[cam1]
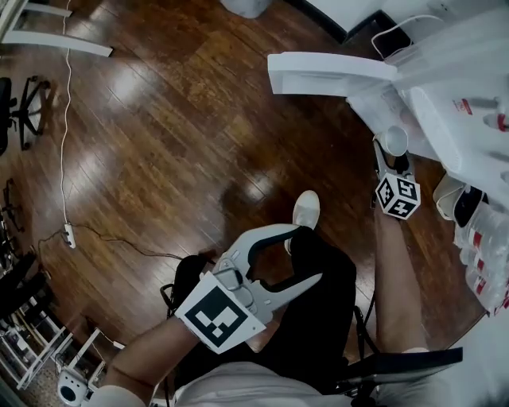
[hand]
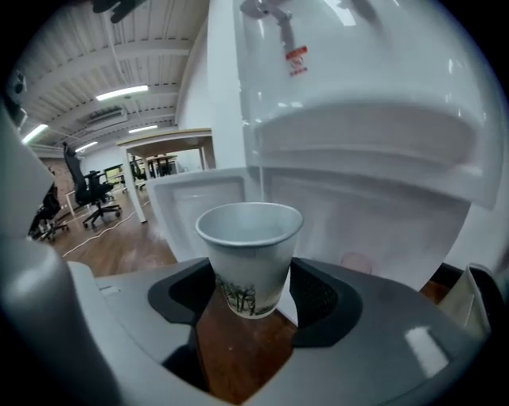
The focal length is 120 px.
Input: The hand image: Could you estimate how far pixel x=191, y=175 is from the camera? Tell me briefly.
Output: 0.231 m.
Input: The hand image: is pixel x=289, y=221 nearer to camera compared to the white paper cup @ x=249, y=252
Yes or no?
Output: no
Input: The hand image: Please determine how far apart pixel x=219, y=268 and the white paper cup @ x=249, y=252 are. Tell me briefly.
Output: Around 0.026 m, point to point.
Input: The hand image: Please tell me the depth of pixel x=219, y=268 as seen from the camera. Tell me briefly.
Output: That's 0.063 m.
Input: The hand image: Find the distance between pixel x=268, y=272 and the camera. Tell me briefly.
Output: Roughly 0.061 m from the viewpoint.
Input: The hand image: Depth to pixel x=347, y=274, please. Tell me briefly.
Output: The depth is 0.050 m.
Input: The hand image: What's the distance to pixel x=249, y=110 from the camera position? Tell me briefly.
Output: About 0.158 m.
